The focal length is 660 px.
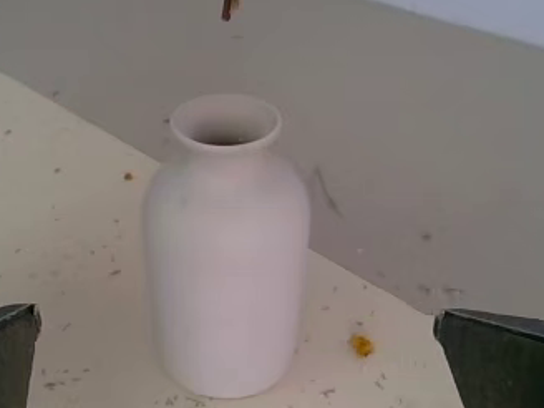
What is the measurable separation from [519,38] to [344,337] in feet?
1.583

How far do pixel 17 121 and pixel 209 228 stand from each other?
1.141ft

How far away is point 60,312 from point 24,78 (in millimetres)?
336

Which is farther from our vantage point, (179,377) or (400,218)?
(400,218)

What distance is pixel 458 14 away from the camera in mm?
759

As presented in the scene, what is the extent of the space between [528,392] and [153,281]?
240mm

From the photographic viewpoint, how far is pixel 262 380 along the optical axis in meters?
0.327

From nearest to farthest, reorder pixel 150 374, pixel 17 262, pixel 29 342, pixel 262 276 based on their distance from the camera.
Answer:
pixel 29 342 → pixel 262 276 → pixel 150 374 → pixel 17 262

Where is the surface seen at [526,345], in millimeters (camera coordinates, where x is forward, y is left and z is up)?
(83, -31, -18)

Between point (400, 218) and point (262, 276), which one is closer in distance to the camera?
point (262, 276)

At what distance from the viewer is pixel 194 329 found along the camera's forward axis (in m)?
0.303

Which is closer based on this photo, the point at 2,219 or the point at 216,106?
the point at 216,106

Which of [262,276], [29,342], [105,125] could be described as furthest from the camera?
[105,125]

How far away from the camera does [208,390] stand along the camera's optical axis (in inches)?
12.82

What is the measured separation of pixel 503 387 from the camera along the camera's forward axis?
0.290ft

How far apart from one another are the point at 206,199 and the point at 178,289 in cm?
4.8

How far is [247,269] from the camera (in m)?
0.282

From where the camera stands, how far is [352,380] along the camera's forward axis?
0.346 meters

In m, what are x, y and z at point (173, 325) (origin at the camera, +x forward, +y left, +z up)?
(0.311, 0.047, -0.059)

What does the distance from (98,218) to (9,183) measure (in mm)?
85

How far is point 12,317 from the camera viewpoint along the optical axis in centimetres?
8.8

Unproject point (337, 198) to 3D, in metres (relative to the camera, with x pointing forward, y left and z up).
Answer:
(0.482, -0.046, 0.003)

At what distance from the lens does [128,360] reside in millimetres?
345
